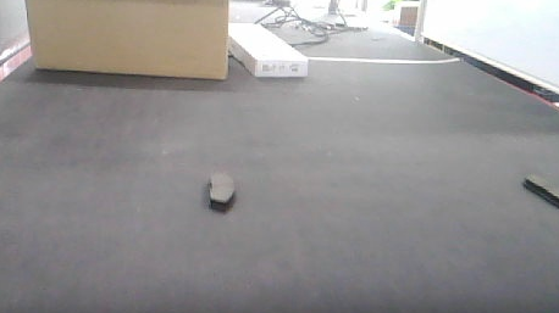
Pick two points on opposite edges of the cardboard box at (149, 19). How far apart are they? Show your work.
Real size ~ 45.0 cm
Opposite edges: (28, 12), (227, 24)
Apparent size = sqrt((227 - 28)**2 + (24 - 12)**2) = 199 px
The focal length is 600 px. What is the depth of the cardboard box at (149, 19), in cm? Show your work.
Depth = focal length * real size / apparent size = 600 * 45.0 / 199 = 135.7 cm
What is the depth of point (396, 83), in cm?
156.1
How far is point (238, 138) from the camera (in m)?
1.066
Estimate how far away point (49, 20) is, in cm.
138.3
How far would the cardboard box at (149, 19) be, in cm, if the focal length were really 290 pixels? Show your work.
Depth = focal length * real size / apparent size = 290 * 45.0 / 199 = 65.6 cm
